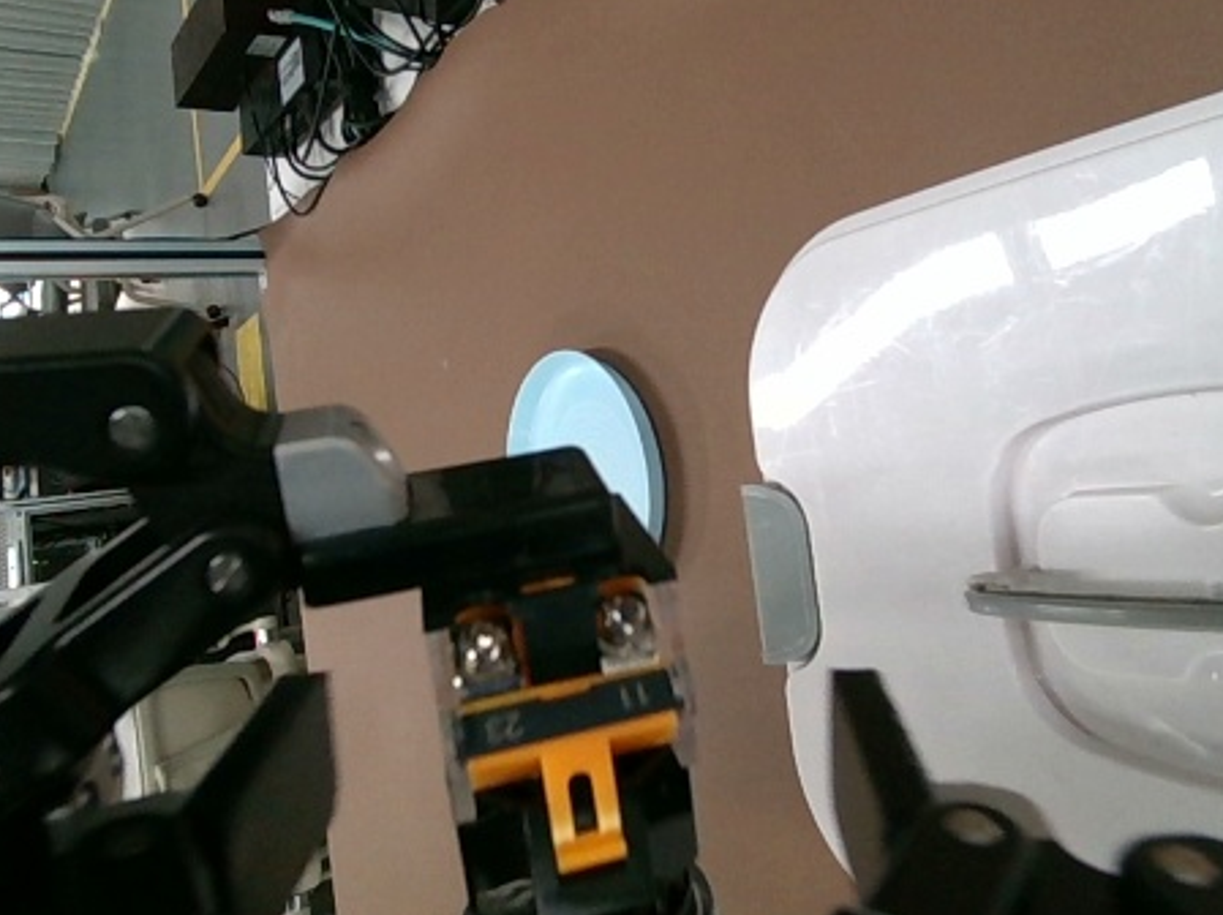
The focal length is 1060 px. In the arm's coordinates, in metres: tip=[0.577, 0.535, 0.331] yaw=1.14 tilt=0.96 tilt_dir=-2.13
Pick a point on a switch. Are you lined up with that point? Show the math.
Switch: pixel (565, 714)
Where the gripper would land if lowered vertically: (1168, 544)
Offset right in the image ≈ 0.021 m, ignoring height (the point only appears left of the landing spot because of the viewpoint)
Offset up in the image ≈ 0.009 m, ignoring height (the point only appears below the landing spot because of the viewpoint)
Image right, in the arm's axes = (cos(yaw), sin(yaw)) = (cos(1.14), sin(1.14)) = (0.418, 0.909)
Image up, in the arm's axes = (-sin(yaw), cos(yaw)) = (-0.909, 0.418)
Move = offset right × image right + offset up × image up = 0.021 × (0.418, 0.909) + 0.009 × (-0.909, 0.418) = (0.001, 0.023) m
Goal = tip + move = (0.577, 0.535) + (0.001, 0.023) = (0.578, 0.558) m
Distance to move = √(0.001² + 0.023²) = 0.023 m
Lined up (within 0.02 m)? 0.023 ≥ 0.02, so no
